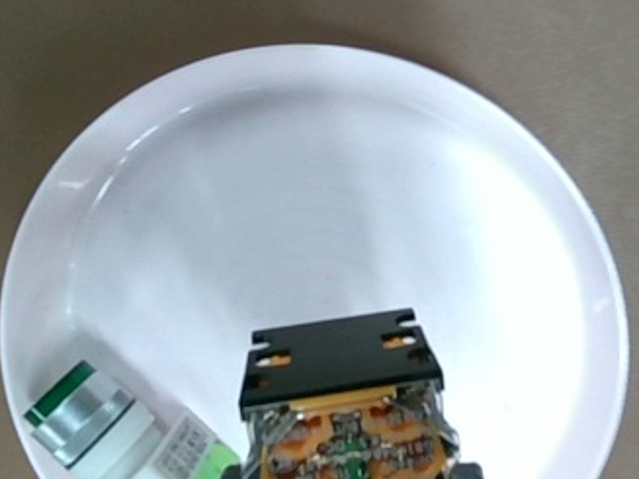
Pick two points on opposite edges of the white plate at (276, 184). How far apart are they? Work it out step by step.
Physical span ≈ 17.8 cm
Edge pixels: (5, 281), (620, 297)
Span in pixels = √((620 - 5)² + (297 - 281)²) = 615 px
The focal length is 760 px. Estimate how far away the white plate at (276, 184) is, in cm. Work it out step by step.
Distance = focal length · physical span / span in pixels = 760 · 17.8 / 615 = 22.0 cm
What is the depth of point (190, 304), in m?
0.23
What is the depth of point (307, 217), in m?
0.23
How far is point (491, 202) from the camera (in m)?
0.23
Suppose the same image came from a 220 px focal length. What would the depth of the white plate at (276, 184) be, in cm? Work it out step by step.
Distance = focal length · physical span / span in pixels = 220 · 17.8 / 615 = 6.4 cm
